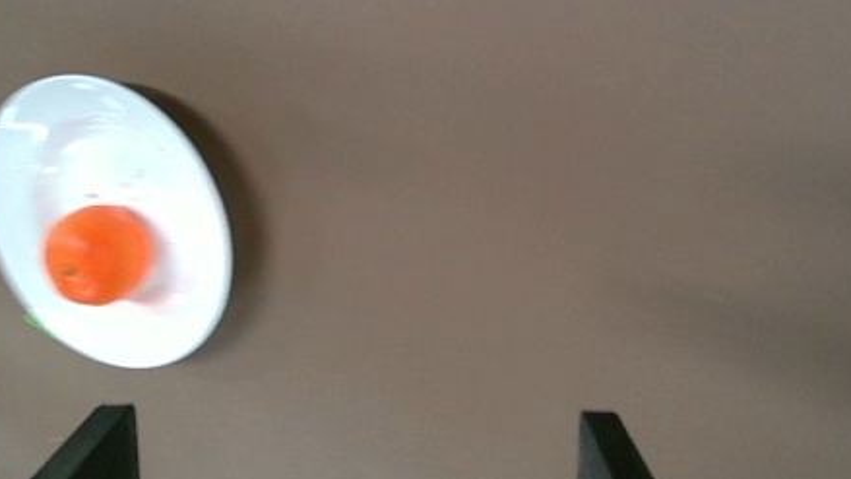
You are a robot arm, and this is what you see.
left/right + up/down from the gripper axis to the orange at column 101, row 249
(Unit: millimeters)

Left 203mm / down 47mm

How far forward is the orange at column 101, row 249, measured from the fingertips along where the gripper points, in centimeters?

35.5cm

